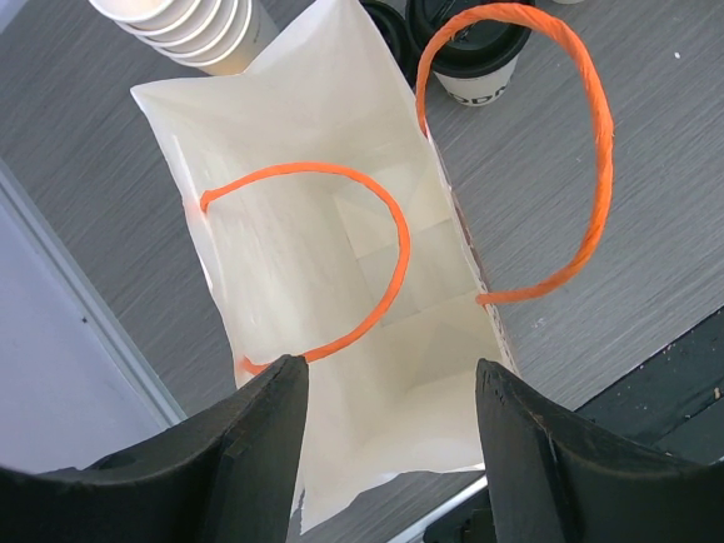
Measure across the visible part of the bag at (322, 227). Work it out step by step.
True span: about 18.7 cm
Edges: (259, 56), (412, 470)
Span in pixels = sqrt((412 - 259)^2 + (470 - 56)^2) = 441 px
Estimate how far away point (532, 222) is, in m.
0.442
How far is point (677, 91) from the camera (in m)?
0.411
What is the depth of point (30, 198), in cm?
55.4
